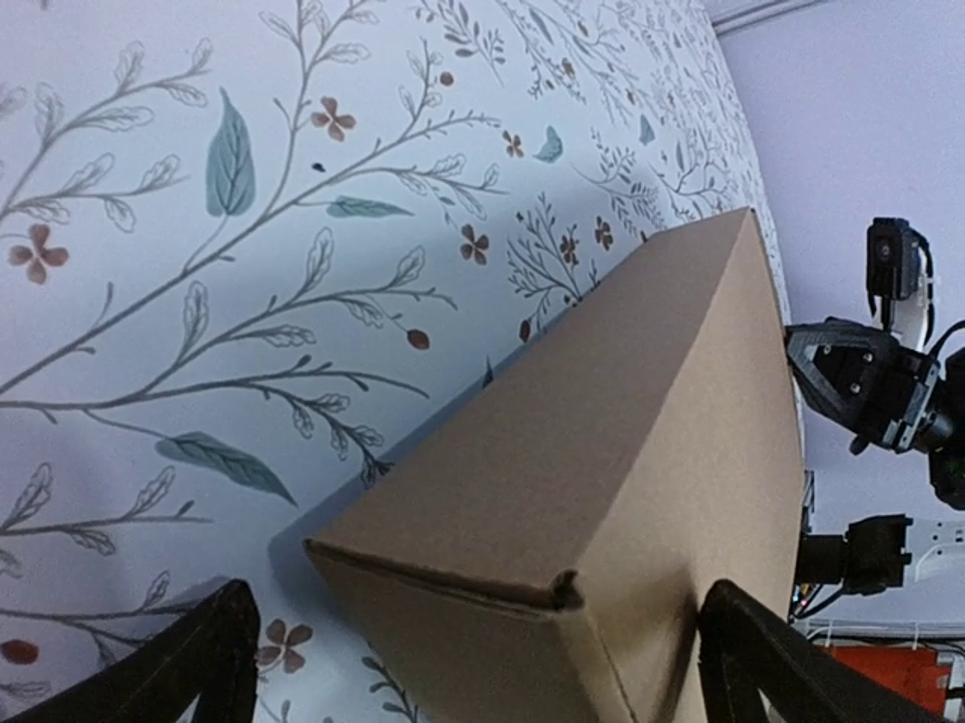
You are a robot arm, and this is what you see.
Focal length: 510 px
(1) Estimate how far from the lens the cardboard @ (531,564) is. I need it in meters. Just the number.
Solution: 0.067
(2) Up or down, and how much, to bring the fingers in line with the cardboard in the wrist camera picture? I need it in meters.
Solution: up: 0.032
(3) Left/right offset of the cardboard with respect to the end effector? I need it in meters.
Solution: right: 0.007
